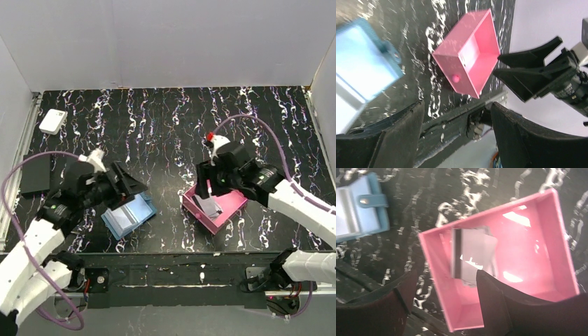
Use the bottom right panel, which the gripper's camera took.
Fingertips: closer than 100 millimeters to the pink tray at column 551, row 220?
no
